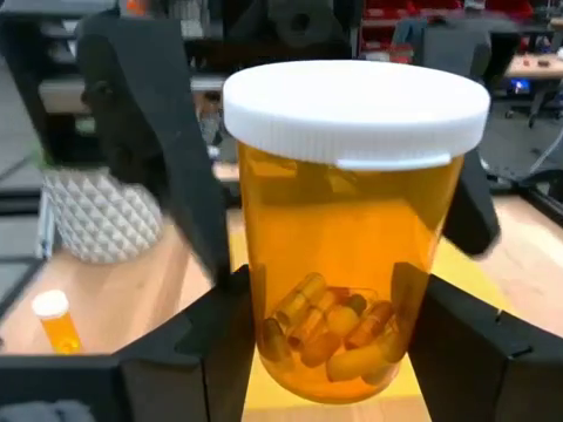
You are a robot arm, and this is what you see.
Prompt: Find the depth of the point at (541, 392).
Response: 5.0 centimetres

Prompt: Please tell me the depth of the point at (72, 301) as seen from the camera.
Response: 42.7 centimetres

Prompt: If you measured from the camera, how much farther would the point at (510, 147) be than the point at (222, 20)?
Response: 302.2 centimetres

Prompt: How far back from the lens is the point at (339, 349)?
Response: 7.0 centimetres

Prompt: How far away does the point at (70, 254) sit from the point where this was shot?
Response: 50.6 centimetres

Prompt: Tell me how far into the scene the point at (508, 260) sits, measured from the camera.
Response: 48.0 centimetres

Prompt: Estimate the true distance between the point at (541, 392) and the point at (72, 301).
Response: 47.0 centimetres

